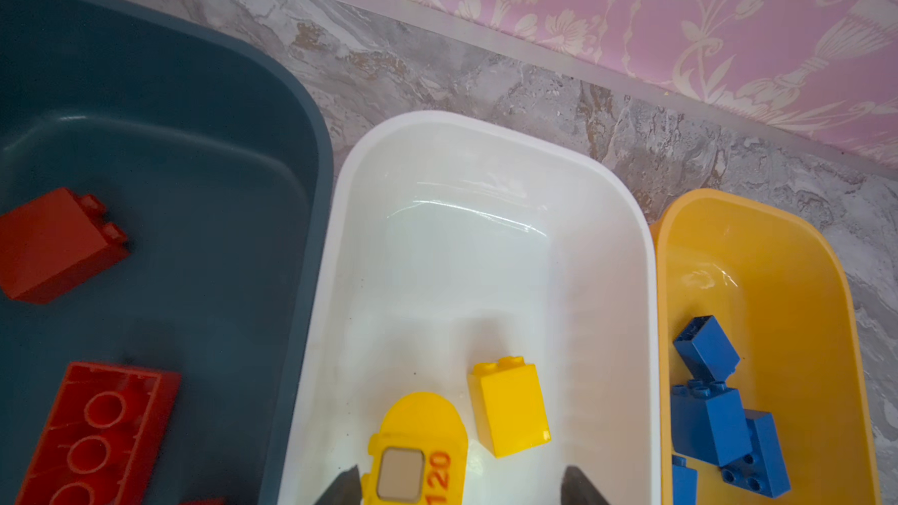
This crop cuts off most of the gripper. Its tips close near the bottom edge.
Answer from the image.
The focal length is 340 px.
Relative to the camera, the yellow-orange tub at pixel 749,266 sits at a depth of 26.4 centimetres.
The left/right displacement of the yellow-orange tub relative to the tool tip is 22.7 centimetres right.
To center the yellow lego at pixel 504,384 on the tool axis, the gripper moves 2.4 centimetres right and 3.3 centimetres down.
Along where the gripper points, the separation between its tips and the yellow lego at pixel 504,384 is 7.8 centimetres.
